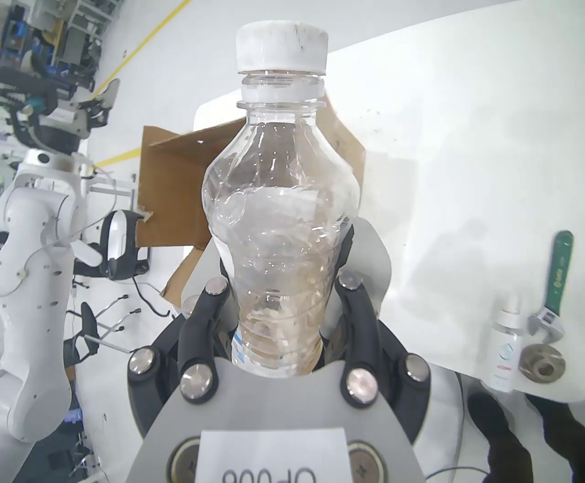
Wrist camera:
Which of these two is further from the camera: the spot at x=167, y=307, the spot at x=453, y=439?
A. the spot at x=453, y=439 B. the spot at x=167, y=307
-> B
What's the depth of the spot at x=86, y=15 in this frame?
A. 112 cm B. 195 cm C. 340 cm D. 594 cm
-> C
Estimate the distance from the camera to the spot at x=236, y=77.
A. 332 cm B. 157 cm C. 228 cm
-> B
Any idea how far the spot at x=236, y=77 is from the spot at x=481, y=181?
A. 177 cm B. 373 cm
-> A
